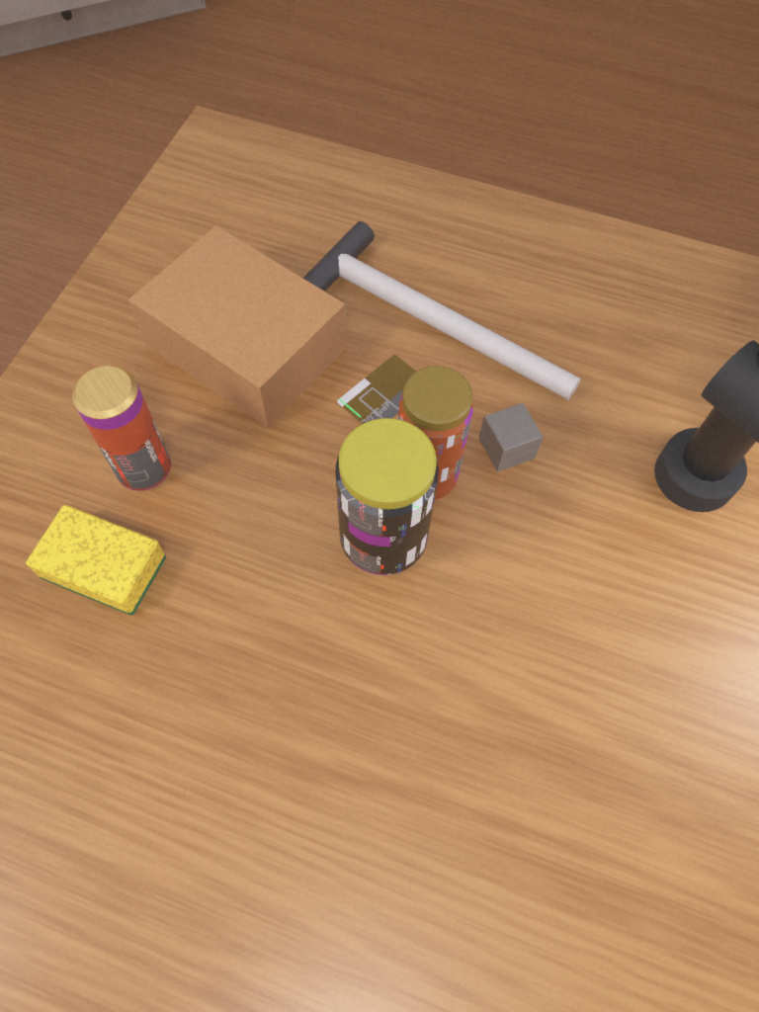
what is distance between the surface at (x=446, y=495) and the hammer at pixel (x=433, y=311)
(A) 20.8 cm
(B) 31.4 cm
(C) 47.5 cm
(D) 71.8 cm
(A)
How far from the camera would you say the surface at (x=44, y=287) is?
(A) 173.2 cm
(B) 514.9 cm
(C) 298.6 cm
(A)
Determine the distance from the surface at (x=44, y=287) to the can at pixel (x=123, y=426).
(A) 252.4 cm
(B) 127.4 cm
(B)
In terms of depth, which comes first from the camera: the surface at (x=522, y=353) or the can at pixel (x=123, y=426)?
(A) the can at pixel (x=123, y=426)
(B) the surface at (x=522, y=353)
(A)
